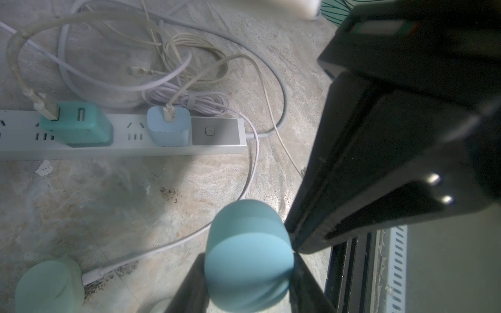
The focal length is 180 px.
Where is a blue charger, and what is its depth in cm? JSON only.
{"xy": [168, 127], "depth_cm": 18.9}
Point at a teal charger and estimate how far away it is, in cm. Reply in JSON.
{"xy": [75, 122], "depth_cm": 16.1}
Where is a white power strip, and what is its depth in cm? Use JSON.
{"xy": [122, 146], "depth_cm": 21.0}
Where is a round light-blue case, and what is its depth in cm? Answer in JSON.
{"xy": [249, 255], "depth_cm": 7.4}
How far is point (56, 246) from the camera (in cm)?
19.1
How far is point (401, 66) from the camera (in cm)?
6.1
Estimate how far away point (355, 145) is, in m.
0.07
